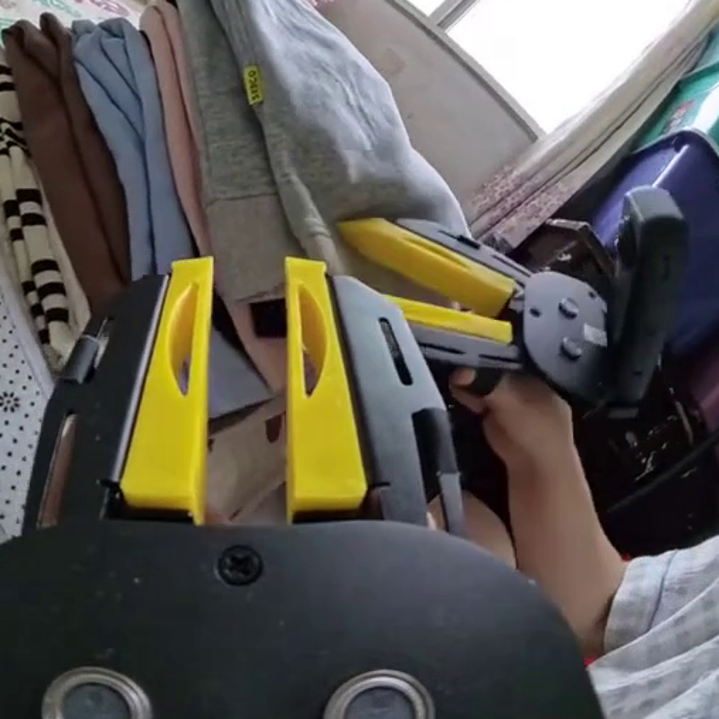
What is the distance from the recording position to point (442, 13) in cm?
139.8

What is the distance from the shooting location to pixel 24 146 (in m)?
0.20

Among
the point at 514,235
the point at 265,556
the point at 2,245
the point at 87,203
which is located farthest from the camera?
the point at 514,235

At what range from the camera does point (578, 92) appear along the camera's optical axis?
1.43 m

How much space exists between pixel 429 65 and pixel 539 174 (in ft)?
2.22

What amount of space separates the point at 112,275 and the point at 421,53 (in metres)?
1.74

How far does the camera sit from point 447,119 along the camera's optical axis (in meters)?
1.46

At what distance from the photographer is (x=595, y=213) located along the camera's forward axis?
1.20 m

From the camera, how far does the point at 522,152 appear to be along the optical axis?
1437mm

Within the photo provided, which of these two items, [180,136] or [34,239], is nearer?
[34,239]

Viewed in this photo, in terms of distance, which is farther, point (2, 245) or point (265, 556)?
point (2, 245)

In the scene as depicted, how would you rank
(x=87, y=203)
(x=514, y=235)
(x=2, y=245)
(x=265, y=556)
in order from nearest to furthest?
1. (x=265, y=556)
2. (x=2, y=245)
3. (x=87, y=203)
4. (x=514, y=235)

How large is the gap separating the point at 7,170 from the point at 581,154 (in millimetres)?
1576

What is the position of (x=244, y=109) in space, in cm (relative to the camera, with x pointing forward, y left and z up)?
(26.1, 8.5, 19.6)

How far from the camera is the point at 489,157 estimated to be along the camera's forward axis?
58.13 inches

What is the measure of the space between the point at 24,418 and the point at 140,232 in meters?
0.16

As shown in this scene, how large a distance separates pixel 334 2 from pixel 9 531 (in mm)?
2060

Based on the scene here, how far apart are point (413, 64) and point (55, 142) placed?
5.475 feet

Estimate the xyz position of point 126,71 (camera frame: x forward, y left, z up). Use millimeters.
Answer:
(257, 211, 266)

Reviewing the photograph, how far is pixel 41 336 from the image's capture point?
0.18 meters

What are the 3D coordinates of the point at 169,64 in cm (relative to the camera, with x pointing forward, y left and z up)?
(26.1, 16.4, 26.6)

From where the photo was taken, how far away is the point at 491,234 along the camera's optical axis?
1.38 meters
